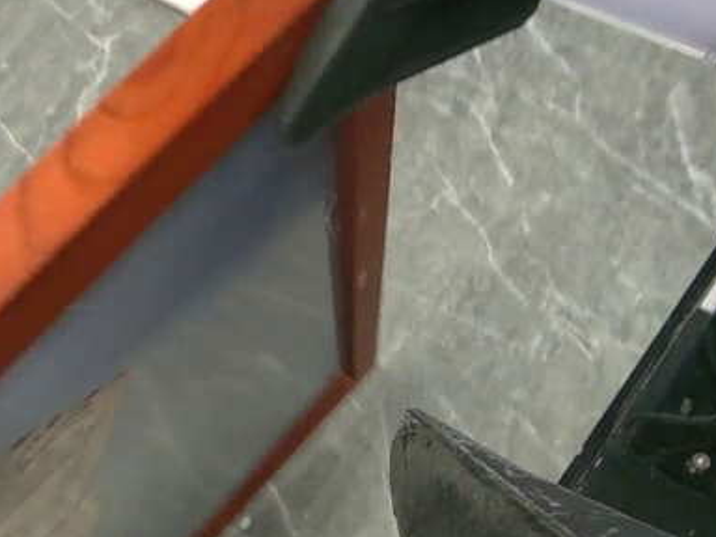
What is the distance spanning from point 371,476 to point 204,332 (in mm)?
281

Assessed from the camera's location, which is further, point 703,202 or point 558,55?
point 558,55

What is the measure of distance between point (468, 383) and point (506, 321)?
0.179 ft

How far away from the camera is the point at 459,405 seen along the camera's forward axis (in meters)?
0.543

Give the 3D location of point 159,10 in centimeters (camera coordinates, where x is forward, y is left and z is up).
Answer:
(73.9, 18.4, 23.9)

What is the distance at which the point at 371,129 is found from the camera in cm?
26.0

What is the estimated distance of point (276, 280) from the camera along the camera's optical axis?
28.5 cm

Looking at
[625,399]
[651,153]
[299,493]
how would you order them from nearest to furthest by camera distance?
[299,493] < [625,399] < [651,153]

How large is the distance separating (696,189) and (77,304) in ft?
1.847

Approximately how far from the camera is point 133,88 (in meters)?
0.170

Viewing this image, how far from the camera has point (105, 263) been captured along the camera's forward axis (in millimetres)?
175

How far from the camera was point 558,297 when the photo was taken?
1.939 feet

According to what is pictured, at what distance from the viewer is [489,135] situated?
26.32 inches

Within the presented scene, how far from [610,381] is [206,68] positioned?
17.56 inches

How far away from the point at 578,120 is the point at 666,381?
0.745 ft

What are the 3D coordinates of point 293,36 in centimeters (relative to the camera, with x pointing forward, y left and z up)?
(18.3, 1.5, 5.1)

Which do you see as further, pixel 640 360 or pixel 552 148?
pixel 552 148

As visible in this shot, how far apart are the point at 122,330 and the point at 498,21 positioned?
0.414 feet

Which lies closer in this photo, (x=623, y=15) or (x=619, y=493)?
(x=619, y=493)

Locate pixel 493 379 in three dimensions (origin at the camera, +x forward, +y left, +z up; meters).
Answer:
(0.555, -0.085, -0.074)

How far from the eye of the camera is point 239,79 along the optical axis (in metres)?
0.175

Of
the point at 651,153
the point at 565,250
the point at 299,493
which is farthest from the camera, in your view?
the point at 651,153

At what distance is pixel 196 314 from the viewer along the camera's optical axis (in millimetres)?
245
